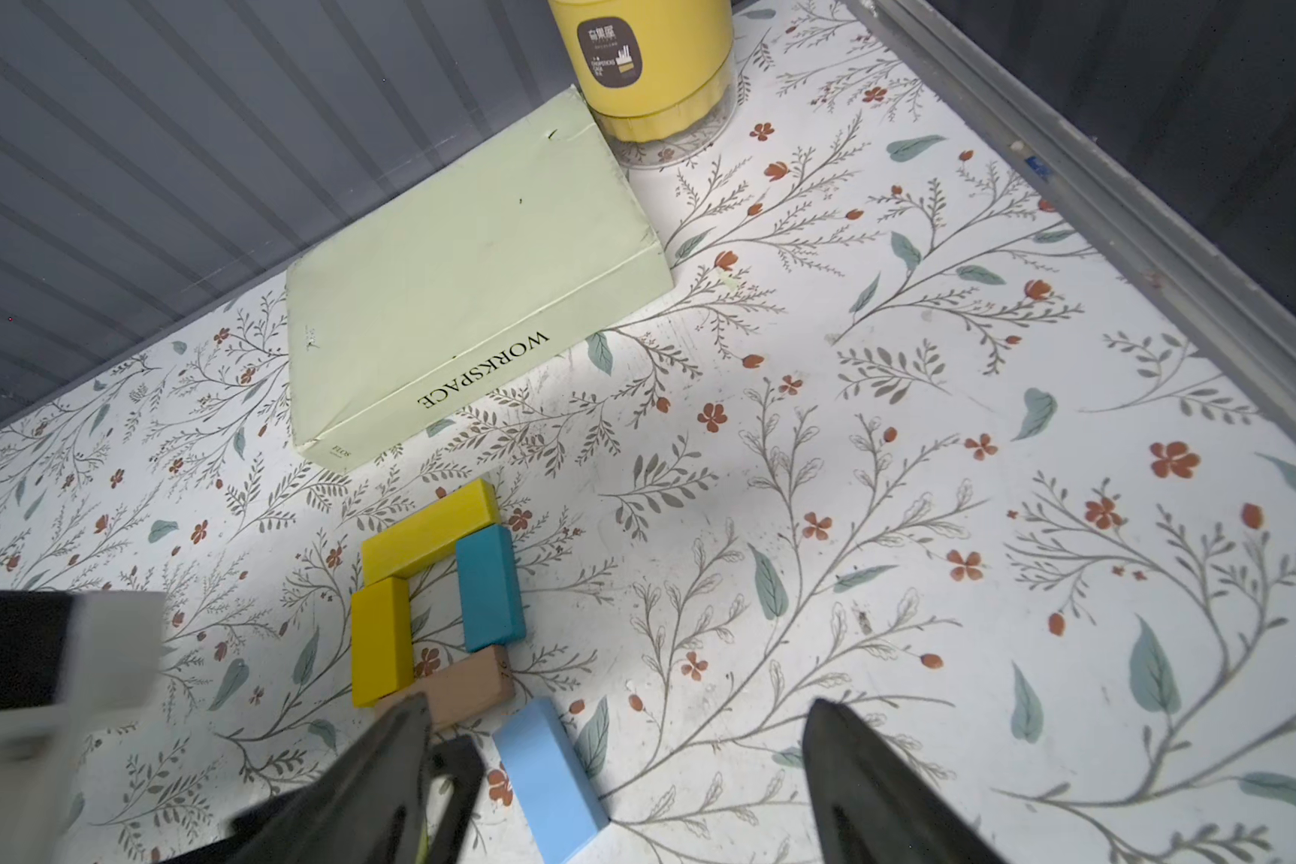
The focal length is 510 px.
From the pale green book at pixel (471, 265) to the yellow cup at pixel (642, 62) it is 16 centimeters.
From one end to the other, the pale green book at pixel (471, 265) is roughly 27 centimeters.
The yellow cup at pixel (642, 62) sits 32 centimeters from the camera.
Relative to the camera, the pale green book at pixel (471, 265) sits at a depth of 35 centimeters.
